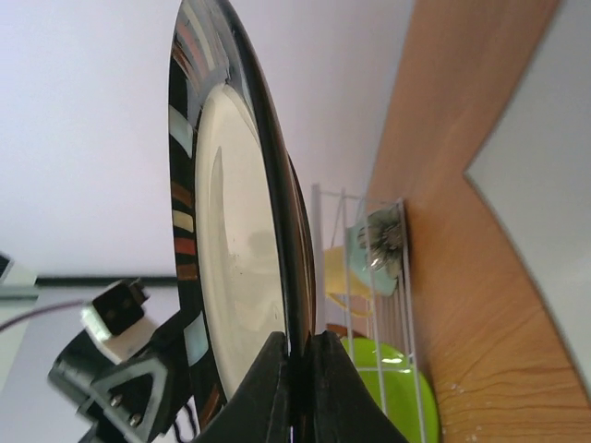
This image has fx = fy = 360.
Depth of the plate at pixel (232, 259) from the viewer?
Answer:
around 0.167 m
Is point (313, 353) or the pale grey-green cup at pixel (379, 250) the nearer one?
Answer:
point (313, 353)
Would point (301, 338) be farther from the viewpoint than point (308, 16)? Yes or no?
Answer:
no
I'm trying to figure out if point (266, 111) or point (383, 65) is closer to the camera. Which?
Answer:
point (266, 111)
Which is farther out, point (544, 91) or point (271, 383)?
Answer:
point (544, 91)
